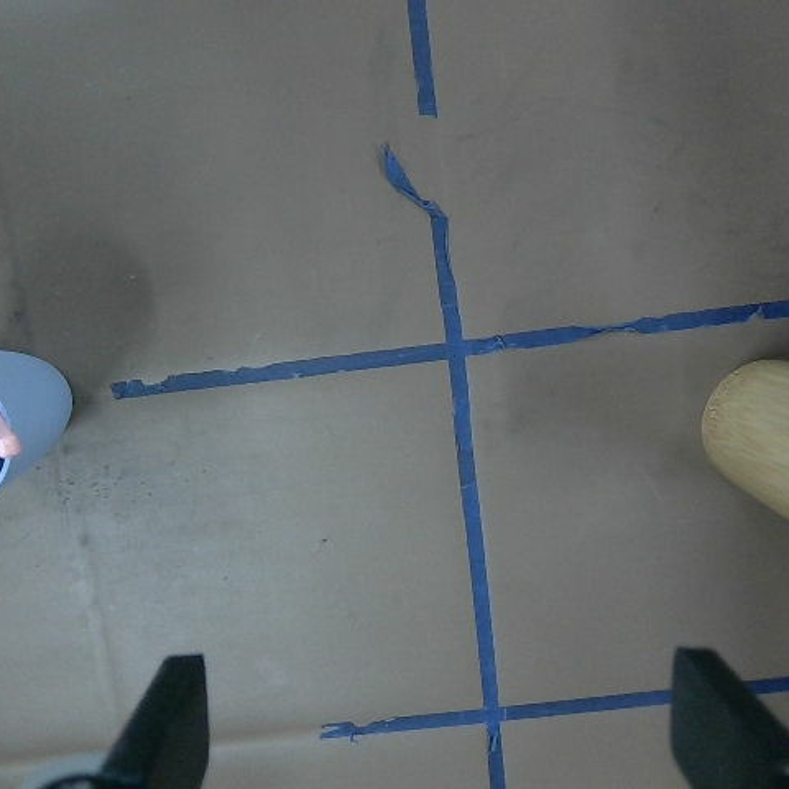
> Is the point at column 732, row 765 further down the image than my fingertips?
Yes.
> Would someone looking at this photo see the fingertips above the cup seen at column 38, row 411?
No.
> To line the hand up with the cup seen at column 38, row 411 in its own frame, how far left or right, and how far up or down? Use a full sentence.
In the gripper's own frame, pointing the fingers straight at the cup seen at column 38, row 411 calls for a shift of 189 millimetres left and 27 millimetres up.
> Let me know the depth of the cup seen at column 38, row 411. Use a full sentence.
The estimated depth of the cup seen at column 38, row 411 from the camera is 395 millimetres.
